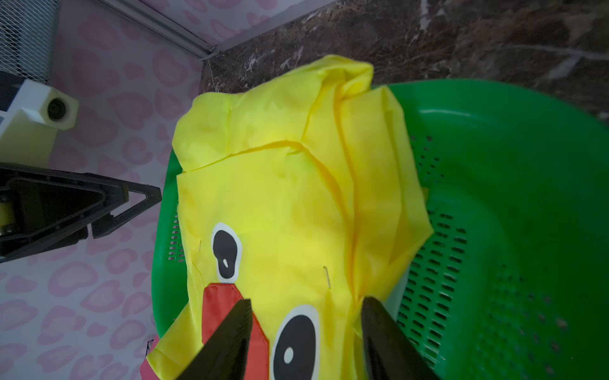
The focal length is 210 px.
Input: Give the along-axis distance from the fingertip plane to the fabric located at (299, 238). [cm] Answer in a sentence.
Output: It's 4.0 cm.
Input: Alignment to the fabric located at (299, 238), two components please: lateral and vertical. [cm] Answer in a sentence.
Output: Shift 0.3 cm left and 0.7 cm up.
